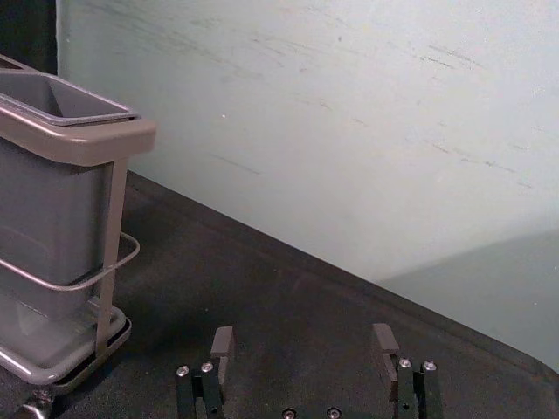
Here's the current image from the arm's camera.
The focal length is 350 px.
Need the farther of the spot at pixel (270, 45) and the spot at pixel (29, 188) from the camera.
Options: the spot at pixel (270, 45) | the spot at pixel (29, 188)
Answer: the spot at pixel (270, 45)
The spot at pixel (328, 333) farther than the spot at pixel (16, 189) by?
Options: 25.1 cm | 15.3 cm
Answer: 15.3 cm
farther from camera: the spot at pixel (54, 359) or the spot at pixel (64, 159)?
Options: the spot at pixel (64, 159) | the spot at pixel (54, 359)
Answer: the spot at pixel (54, 359)
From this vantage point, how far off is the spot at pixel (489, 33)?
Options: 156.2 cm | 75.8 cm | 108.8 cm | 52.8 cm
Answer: 52.8 cm
